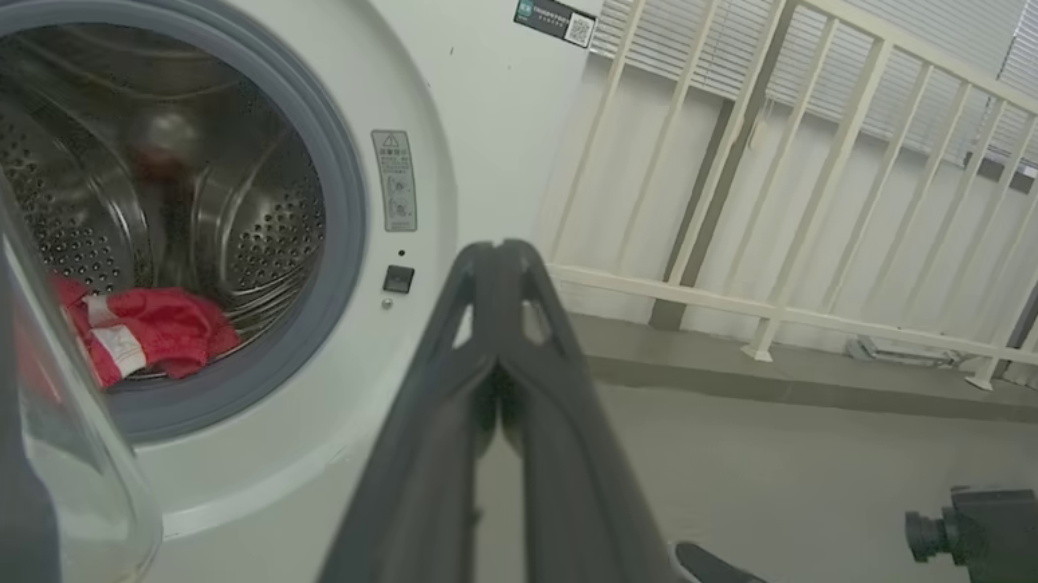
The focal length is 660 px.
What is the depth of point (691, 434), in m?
1.47
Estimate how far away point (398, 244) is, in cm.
48.4
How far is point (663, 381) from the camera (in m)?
1.61
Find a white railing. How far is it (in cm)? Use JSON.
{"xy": [946, 298], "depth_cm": 192.7}
